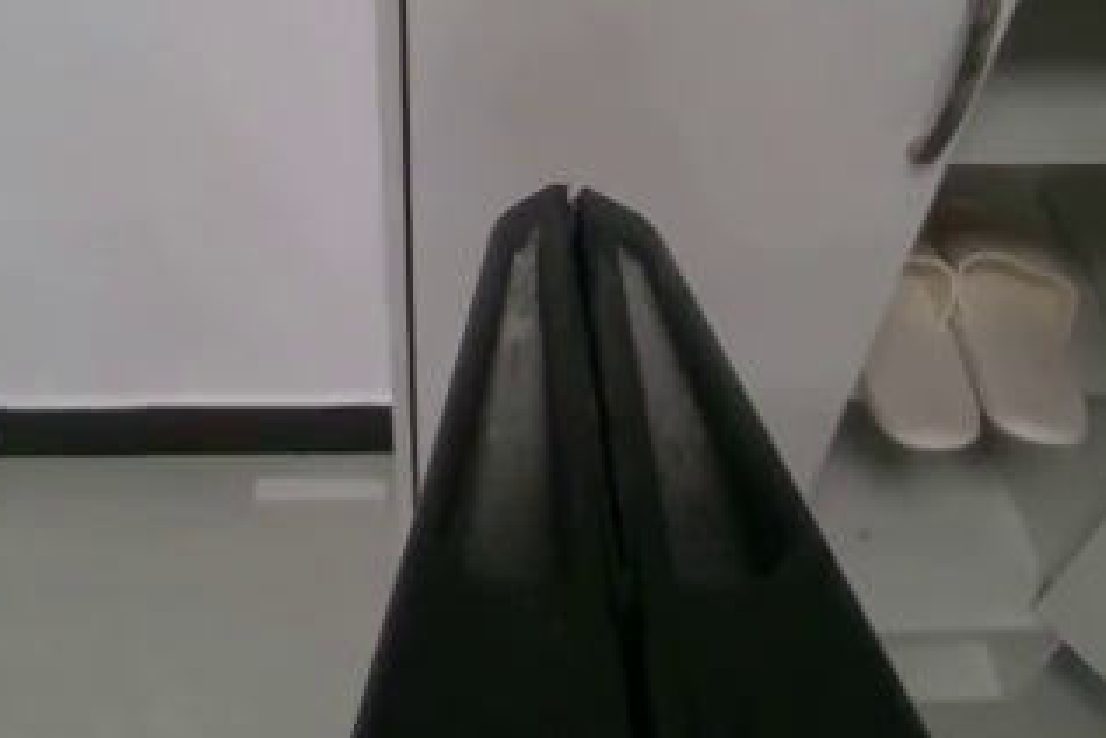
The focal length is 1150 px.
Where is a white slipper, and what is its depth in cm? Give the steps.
Pixel: (1016, 309)
Edge pixels: (959, 345), (1070, 331)
Size in the image = sqrt((1070 - 959)^2 + (345 - 331)^2) = 112 px
Real size ≈ 9.0 cm
Distance from the camera = focal length * real size / size in the image = 1150 * 9.0 / 112 = 92.4 cm
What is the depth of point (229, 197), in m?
1.01
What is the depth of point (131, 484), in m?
1.24
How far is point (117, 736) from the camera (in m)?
1.07
